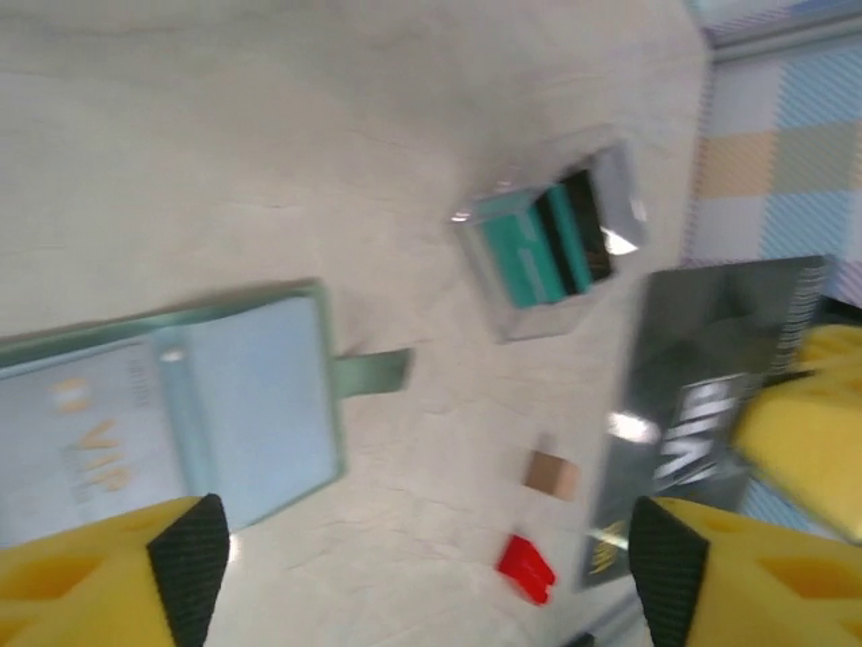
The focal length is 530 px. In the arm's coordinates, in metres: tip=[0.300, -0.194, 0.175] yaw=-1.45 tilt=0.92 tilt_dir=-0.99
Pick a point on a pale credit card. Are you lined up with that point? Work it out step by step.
Pale credit card: pixel (101, 438)
Where the gripper would land if lowered straight down: (111, 401)
Error right in the picture ~ -0.004 m
Error up in the picture ~ -0.013 m
Picture right, in the arm's axes = (cos(yaw), sin(yaw)) = (cos(-1.45), sin(-1.45)) = (0.121, -0.993)
Picture up, in the arm's axes = (-sin(yaw), cos(yaw)) = (0.993, 0.121)
Move = error right * picture right + error up * picture up = -0.004 * (0.121, -0.993) + (-0.013) * (0.993, 0.121) = (-0.013, 0.002) m
Goal = tip + move = (0.300, -0.194) + (-0.013, 0.002) = (0.287, -0.192) m
Distance to move = sqrt((-0.013)**2 + 0.002**2) = 0.013 m
Lined up (within 0.02 m)? 0.013 < 0.02, so yes
